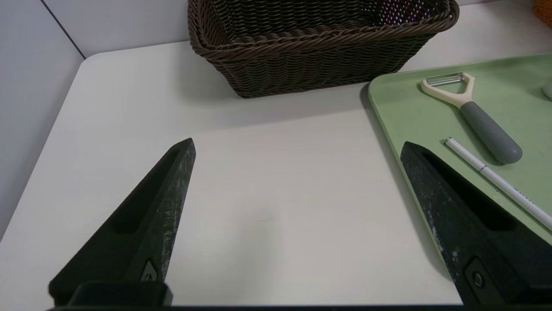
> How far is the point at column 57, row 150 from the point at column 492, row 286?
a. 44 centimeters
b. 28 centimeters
a.
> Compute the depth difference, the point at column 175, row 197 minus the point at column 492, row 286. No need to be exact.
3 centimeters
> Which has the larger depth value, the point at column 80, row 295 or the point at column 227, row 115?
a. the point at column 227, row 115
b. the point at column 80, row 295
a.
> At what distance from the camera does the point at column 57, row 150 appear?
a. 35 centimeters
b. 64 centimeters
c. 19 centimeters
a.
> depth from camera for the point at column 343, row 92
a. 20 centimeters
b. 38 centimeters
b.
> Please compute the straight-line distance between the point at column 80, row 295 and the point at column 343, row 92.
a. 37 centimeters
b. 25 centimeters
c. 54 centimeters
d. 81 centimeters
a.
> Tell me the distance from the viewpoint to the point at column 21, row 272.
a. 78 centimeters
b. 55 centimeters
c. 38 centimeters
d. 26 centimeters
d.
